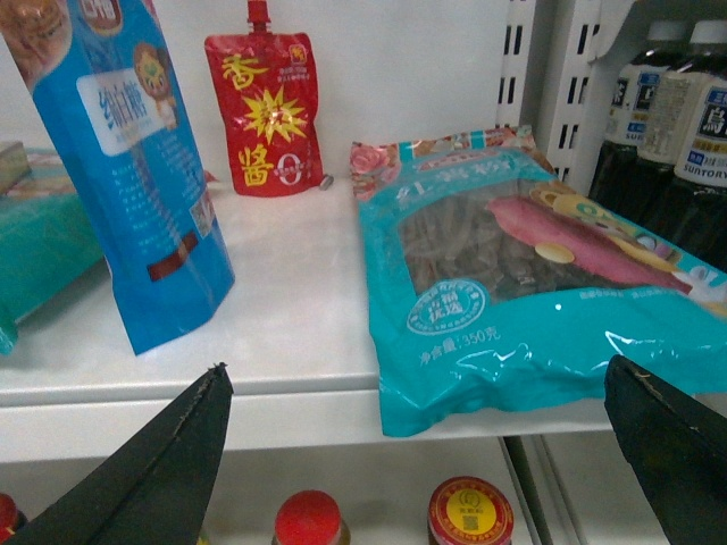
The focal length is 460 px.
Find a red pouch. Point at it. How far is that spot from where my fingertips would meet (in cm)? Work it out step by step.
Where the fingertips would meet: at (413, 388), depth ≈ 10.0 cm
Red pouch: at (262, 112), depth ≈ 43.7 cm
Ahead = object depth - fingertip depth = 43.7 - 10.0 = 33.7 cm
Right of the fingertips ≈ -11.5 cm
Down from the fingertips ≈ -18.8 cm
Distance = √(ahead² + right² + down²) = √(33.7² + (-11.5)² + (-18.8)²) = 40.3 cm
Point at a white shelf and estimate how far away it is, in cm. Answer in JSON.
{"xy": [284, 417], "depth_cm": 23.7}
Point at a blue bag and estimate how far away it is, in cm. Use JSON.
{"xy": [125, 172], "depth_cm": 21.5}
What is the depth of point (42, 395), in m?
0.234
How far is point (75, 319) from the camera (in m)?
0.284
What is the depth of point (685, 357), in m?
0.200
